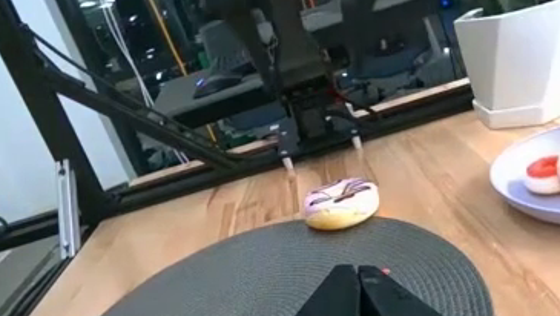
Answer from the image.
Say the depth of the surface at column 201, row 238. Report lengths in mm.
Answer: 603 mm
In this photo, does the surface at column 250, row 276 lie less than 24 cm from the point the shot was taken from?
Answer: no
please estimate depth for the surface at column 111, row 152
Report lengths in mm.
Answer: 3422 mm
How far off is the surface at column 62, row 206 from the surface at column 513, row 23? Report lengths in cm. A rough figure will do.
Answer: 64 cm
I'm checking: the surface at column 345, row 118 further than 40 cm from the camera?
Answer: yes
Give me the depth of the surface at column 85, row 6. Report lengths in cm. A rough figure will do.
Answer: 355 cm
